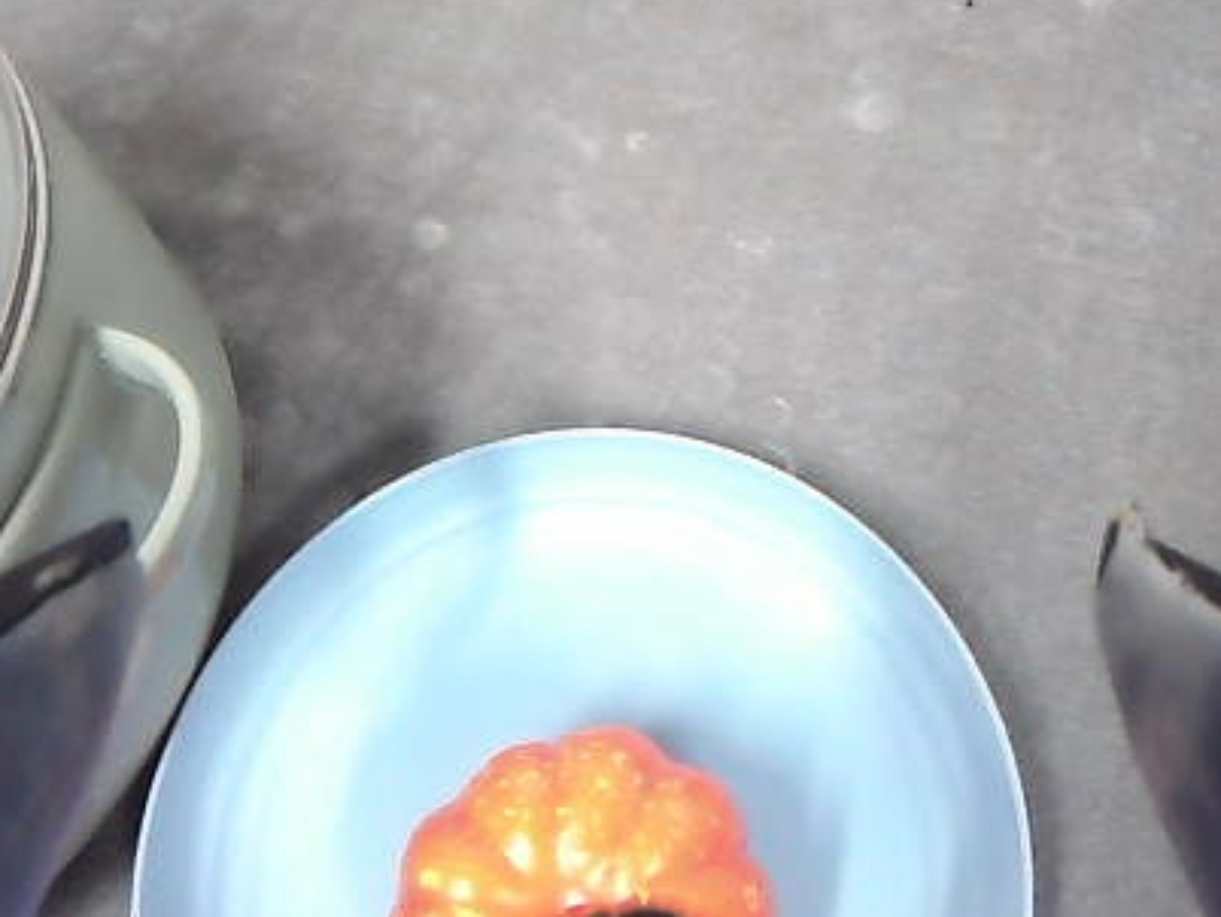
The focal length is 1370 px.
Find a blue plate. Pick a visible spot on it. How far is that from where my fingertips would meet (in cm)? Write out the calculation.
Where the fingertips would meet: pixel (624, 558), depth ~ 13.4 cm
Blue plate: pixel (545, 584), depth ~ 35.9 cm
Ahead = object depth - fingertip depth = 35.9 - 13.4 = 22.5 cm
Right of the fingertips ~ -2.1 cm
Down from the fingertips ~ 5.0 cm
Distance = sqrt(ahead**2 + right**2 + down**2) = sqrt(22.5**2 + (-2.1)**2 + 5.0**2) = 23.1 cm
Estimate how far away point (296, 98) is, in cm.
46.1
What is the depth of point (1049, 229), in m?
0.406
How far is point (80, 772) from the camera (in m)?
0.114
